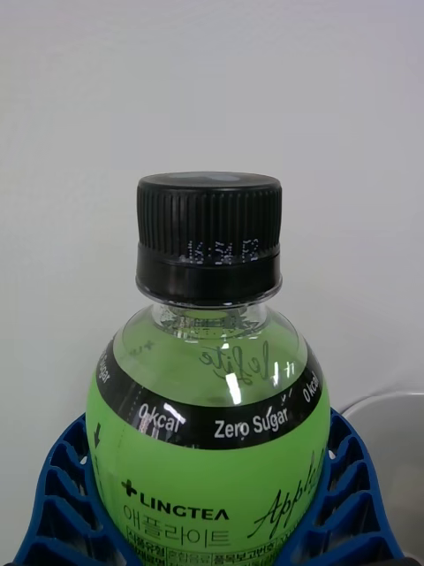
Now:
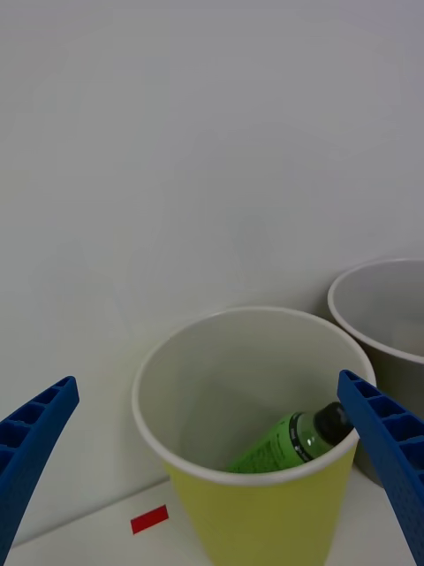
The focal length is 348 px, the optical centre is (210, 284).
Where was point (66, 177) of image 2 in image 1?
out of view
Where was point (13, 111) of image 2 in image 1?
out of view
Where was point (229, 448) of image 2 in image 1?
out of view
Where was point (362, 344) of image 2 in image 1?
out of view
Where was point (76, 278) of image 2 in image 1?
out of view
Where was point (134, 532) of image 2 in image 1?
out of view
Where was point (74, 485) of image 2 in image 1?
out of view
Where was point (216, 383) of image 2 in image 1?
out of view
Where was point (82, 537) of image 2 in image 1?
out of view
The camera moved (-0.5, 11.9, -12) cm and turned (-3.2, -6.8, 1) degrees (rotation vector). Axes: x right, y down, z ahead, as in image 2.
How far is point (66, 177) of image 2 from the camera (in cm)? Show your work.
In image 1: out of view, so can't triangulate
Depth ≈ 29.5 cm
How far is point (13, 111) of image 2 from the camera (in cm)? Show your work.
In image 1: out of view, so can't triangulate
Depth ≈ 26.8 cm
